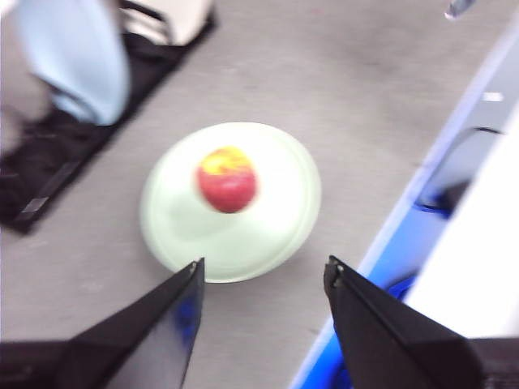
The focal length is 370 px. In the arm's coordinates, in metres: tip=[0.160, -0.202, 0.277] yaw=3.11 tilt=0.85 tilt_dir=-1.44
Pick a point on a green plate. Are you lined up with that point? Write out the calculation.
Green plate: at (268, 235)
Spot straight below the gripper: (317, 344)
Error right in the image ~ -0.047 m
Error up in the image ~ 0.116 m
Image right, in the arm's axes = (cos(yaw), sin(yaw)) = (cos(3.11), sin(3.11)) = (-1.000, 0.032)
Image up, in the arm's axes = (-sin(yaw), cos(yaw)) = (-0.032, -1.000)
Move = error right * image right + error up * image up = -0.047 * (-1.000, 0.032) + 0.116 * (-0.032, -1.000) = (0.043, -0.118) m
Target = tip + move = (0.160, -0.202) + (0.043, -0.118) = (0.203, -0.320) m
Distance to move = sqrt(0.043**2 + (-0.118)**2) = 0.126 m
Lined up (within 0.02 m)? 0.126 >= 0.02, so no
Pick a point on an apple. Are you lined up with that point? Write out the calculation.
Apple: at (228, 179)
Spot straight below the gripper: (317, 344)
Error right in the image ~ -0.054 m
Error up in the image ~ 0.113 m
Image right, in the arm's axes = (cos(yaw), sin(yaw)) = (cos(3.11), sin(3.11)) = (-1.000, 0.032)
Image up, in the arm's axes = (-sin(yaw), cos(yaw)) = (-0.032, -1.000)
Move = error right * image right + error up * image up = -0.054 * (-1.000, 0.032) + 0.113 * (-0.032, -1.000) = (0.050, -0.115) m
Target = tip + move = (0.160, -0.202) + (0.050, -0.115) = (0.210, -0.317) m
Distance to move = sqrt(0.050**2 + (-0.115)**2) = 0.125 m
Lined up (within 0.02 m)? 0.125 >= 0.02, so no
